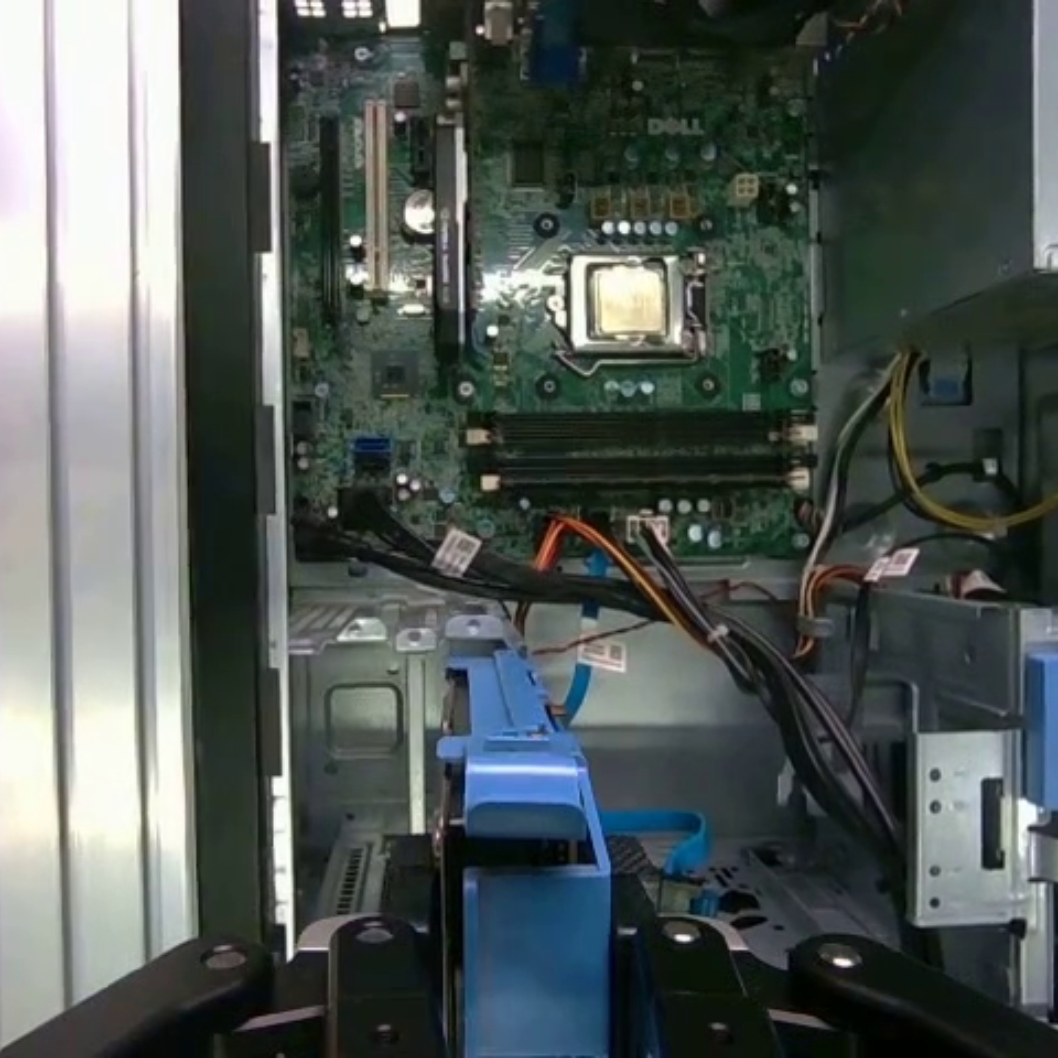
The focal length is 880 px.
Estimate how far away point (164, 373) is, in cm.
42.2
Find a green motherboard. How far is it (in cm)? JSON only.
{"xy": [616, 375], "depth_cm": 41.0}
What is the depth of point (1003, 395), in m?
0.426
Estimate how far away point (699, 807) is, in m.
0.436
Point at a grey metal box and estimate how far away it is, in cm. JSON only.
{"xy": [968, 120], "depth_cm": 30.4}
